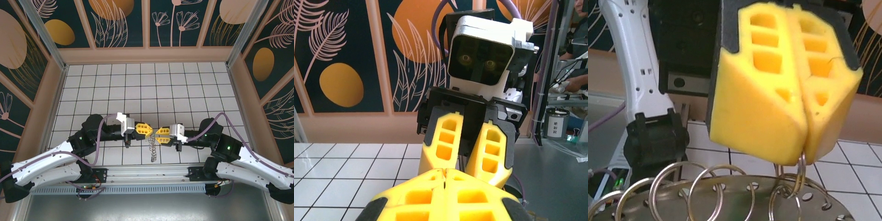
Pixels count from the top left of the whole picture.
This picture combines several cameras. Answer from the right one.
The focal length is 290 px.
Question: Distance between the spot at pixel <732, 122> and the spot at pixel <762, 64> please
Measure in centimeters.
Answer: Somewhere around 2.2 centimeters.

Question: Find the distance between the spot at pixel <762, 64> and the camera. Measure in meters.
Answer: Its depth is about 0.100 meters.

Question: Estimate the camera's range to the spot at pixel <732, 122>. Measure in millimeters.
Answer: 97 millimeters or so.

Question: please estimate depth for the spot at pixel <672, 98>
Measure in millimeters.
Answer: Estimated at 784 millimeters.

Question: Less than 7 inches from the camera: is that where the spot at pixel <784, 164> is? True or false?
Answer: true

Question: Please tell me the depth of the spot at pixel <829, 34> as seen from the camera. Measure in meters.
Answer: Roughly 0.115 meters.

